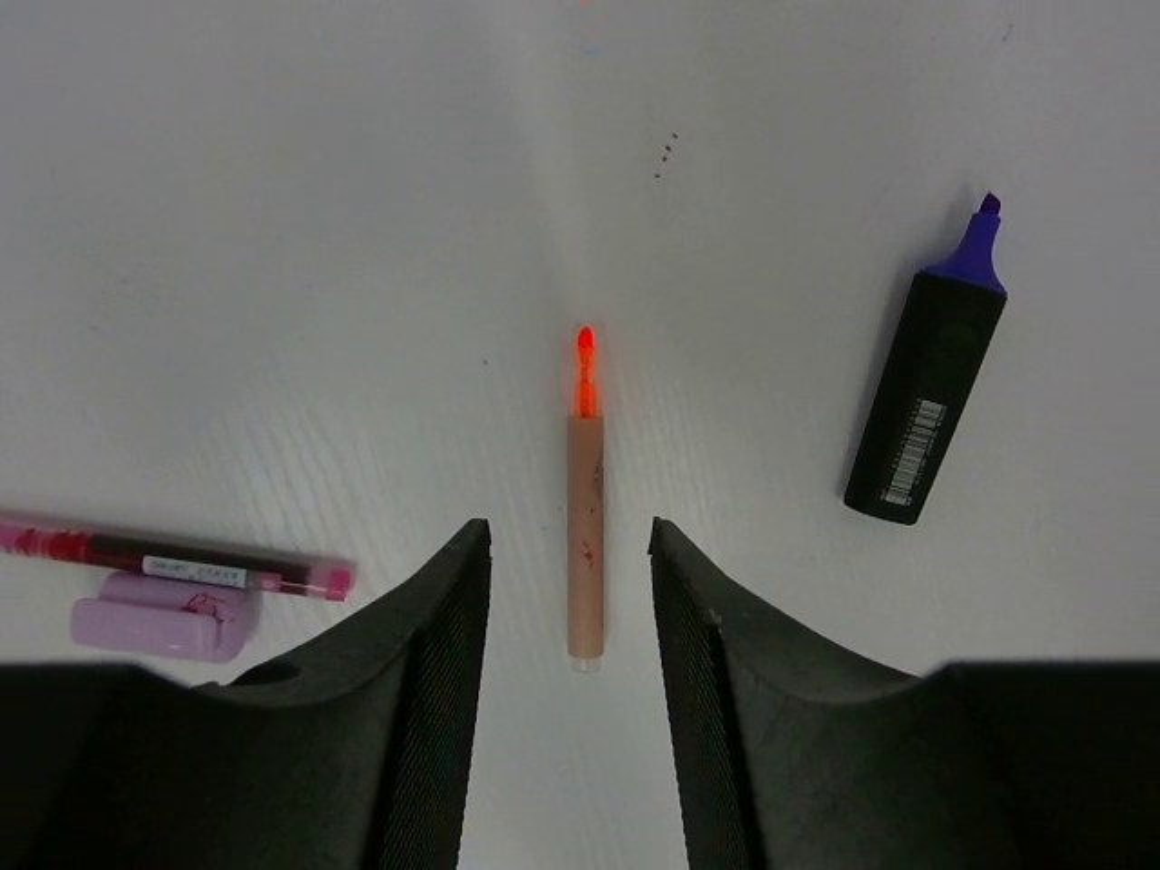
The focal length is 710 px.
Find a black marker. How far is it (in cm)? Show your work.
Position in the image: (921, 394)
Endpoints: (872, 517), (995, 197)
Apparent size = √((995 − 872)² + (517 − 197)²) = 343 px
True size ≈ 10.0 cm
Depth = focal length × true size ÷ apparent size = 710 × 10.0 ÷ 343 = 20.7 cm
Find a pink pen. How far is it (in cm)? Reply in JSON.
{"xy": [180, 557], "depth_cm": 20.9}
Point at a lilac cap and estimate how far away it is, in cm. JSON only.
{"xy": [160, 618], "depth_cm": 20.2}
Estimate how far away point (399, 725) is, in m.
0.072
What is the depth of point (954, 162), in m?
0.211
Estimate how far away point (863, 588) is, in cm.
23.1
